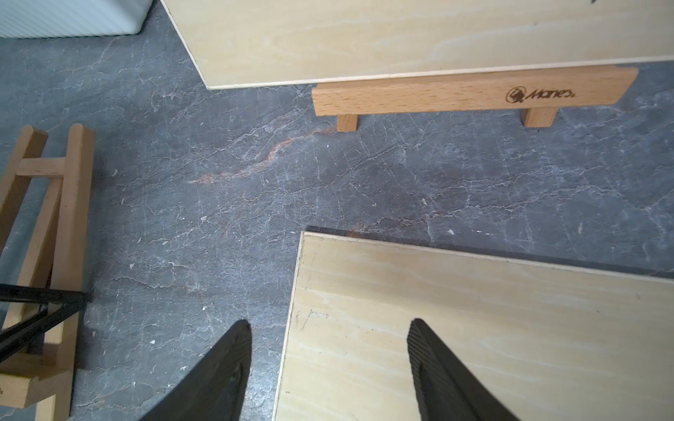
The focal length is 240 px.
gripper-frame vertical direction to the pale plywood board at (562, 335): down
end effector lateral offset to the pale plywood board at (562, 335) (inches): 6.2 right
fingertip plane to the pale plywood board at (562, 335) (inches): 1.8
